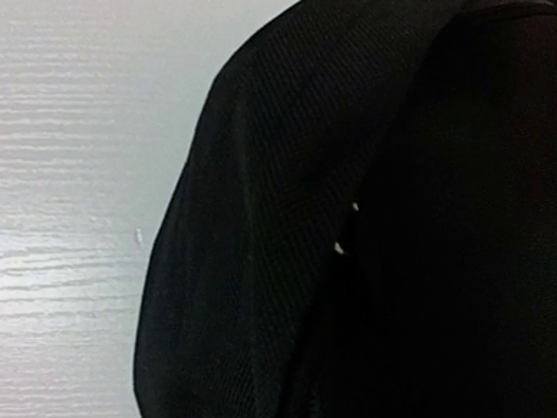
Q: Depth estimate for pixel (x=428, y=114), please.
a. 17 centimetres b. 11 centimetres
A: a
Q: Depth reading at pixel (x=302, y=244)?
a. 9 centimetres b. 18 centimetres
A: a
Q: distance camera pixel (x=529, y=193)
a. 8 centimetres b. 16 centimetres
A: b
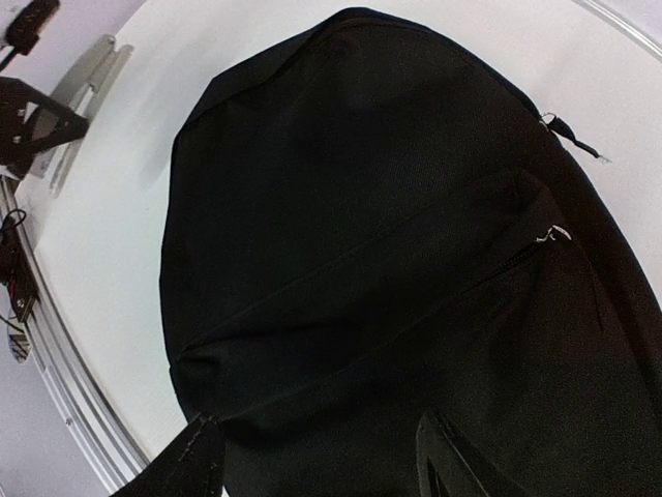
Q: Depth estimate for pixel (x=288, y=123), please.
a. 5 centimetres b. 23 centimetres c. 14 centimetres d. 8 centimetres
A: b
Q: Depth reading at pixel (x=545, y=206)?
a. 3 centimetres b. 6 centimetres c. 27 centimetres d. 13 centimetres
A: d
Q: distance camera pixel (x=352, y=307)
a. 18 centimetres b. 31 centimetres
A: a
